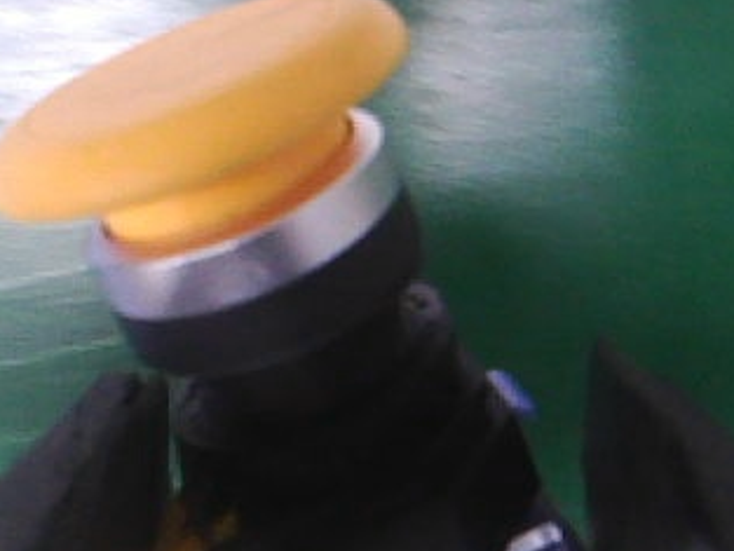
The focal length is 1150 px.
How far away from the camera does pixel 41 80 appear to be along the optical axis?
21.3 centimetres

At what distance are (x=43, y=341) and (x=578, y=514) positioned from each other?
0.109 m

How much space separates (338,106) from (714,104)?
120 mm

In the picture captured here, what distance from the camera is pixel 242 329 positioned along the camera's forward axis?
0.360 ft

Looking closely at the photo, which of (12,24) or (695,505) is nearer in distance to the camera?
(695,505)

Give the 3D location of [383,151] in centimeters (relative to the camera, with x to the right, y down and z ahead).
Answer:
(0.2, -1.3, 12.0)

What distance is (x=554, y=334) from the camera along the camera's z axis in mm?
224

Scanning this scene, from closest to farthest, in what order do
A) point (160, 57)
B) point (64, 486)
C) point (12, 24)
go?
1. point (64, 486)
2. point (160, 57)
3. point (12, 24)

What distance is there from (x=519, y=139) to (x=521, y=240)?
0.019 meters

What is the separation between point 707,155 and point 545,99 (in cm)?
3.2

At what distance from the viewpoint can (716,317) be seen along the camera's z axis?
0.223 m

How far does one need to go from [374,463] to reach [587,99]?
0.392ft

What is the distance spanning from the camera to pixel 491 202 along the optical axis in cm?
21.8

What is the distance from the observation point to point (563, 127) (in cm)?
21.5

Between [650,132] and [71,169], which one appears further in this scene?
[650,132]

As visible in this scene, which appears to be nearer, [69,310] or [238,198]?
[238,198]

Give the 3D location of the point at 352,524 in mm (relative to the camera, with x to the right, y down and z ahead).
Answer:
(-1, 24, 115)

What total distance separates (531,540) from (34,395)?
133 mm

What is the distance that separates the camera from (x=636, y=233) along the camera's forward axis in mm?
219

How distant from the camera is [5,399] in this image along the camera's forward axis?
8.91 inches

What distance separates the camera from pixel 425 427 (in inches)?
4.57

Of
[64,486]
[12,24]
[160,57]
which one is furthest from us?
[12,24]

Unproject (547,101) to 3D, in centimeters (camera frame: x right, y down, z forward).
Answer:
(3.4, -3.3, 21.4)
